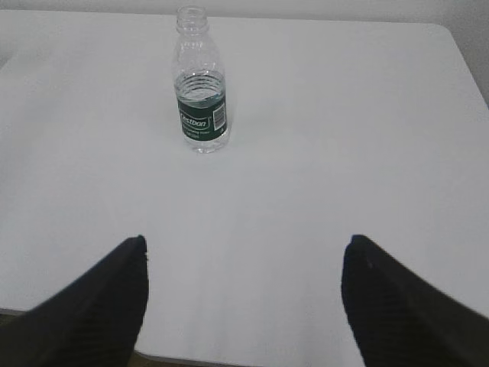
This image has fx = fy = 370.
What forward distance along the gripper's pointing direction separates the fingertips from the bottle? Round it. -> 31 centimetres
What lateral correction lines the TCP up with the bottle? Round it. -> left: 4 centimetres
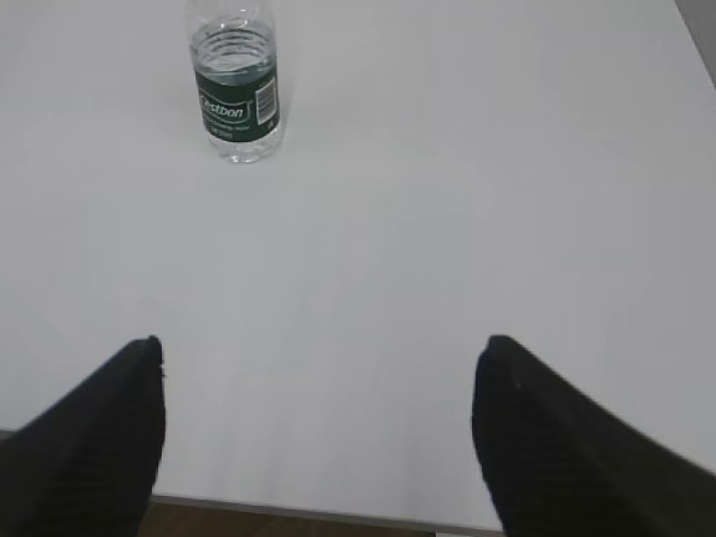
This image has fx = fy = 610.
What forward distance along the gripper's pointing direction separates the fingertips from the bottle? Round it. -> 31 centimetres
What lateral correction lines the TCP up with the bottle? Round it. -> left: 5 centimetres
